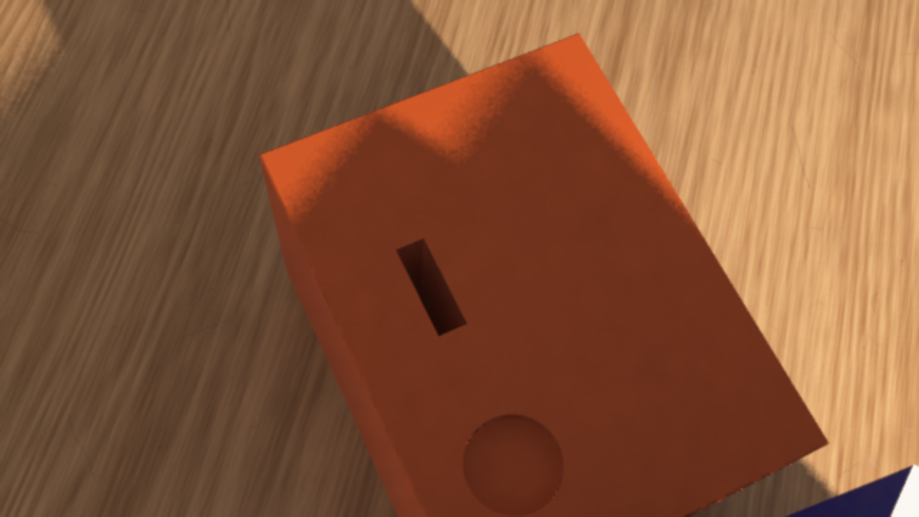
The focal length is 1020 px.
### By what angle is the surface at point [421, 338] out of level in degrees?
0

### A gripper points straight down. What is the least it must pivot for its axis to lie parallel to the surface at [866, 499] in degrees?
0

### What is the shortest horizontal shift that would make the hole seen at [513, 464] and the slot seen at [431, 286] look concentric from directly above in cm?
4

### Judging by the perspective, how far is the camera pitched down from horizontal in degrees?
67

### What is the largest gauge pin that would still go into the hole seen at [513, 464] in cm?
2

